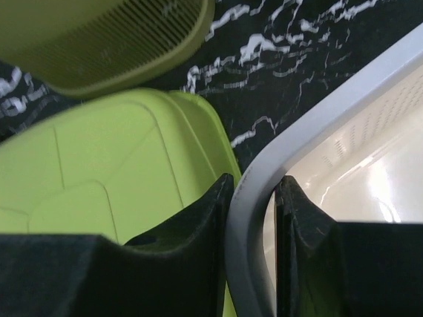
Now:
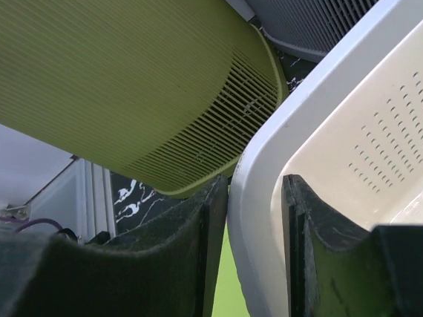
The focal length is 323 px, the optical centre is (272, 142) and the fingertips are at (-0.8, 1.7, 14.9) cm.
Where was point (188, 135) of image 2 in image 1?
[93, 30]
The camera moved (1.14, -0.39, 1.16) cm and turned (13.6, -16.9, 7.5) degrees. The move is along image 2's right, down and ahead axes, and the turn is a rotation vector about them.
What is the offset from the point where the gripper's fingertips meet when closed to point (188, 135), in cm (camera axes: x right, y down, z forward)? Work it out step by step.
Same point in image 1: (93, 30)
Lens distortion: small
Corrected for the turn = (93, 30) rotated by (-13.6, 16.9, -7.5) degrees = (201, 133)
Parallax in x = 201 - 188 = 13 px
Pixels from centre = 201 - 272 = -71 px
Depth = (focal length · move right - pixels from centre · move ahead) / parallax = (323 · 1.14 - (-71) · 1.16) / 13 = (368.22 - (-82.36)) / 13 = 450.58 / 13 = 34.7 cm
Right of the camera = (x - centre x) · depth / focal length = (188 - 272) · 34.7 / 323 = -9.0 cm
Down from the camera = (y - centre y) · depth / focal length = (135 - 142) · 34.7 / 323 = -0.8 cm
From the fingertips = (right, down, depth) - fingertips = (-9.0, -0.8, 34.7) - (-0.8, 1.7, 14.9) = (-8.2, -2.5, 19.8) cm
Is that point where the fingertips would close? no
